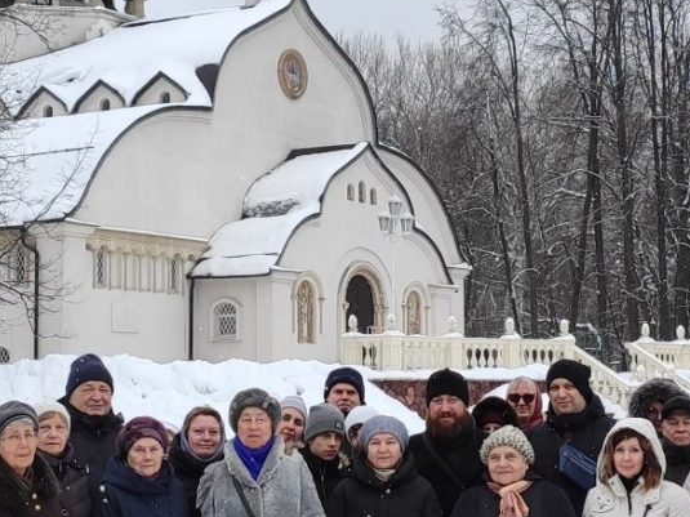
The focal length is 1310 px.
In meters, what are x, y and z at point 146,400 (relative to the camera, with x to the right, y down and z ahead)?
(-2.64, 1.89, 17.29)

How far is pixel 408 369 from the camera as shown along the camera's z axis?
24689 millimetres

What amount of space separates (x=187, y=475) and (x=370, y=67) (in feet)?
150

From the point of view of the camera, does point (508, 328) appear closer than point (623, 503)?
No

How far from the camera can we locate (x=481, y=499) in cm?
592

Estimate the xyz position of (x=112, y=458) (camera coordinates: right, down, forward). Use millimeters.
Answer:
(-1049, 904, 5873)

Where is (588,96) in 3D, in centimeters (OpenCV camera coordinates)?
(676, -452, 3670)

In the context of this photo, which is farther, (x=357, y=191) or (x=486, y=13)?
(x=486, y=13)

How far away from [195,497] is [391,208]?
2050 cm

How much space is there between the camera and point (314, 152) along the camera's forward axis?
2738 cm

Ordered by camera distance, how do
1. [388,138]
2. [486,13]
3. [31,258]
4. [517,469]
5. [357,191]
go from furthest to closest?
1. [388,138]
2. [486,13]
3. [357,191]
4. [31,258]
5. [517,469]

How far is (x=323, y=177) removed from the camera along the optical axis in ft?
83.5

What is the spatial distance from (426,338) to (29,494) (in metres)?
19.6

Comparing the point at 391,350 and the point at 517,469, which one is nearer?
the point at 517,469

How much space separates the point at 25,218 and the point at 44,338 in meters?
2.07

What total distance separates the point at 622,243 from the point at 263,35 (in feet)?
55.0

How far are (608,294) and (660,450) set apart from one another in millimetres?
36598

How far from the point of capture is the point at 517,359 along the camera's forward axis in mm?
25561

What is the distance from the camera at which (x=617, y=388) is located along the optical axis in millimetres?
24994

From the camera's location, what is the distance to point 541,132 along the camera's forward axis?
42.0 metres

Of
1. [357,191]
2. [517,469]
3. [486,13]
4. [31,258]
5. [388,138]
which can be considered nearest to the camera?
[517,469]

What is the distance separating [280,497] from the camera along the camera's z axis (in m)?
5.88

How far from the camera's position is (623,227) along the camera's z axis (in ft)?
120
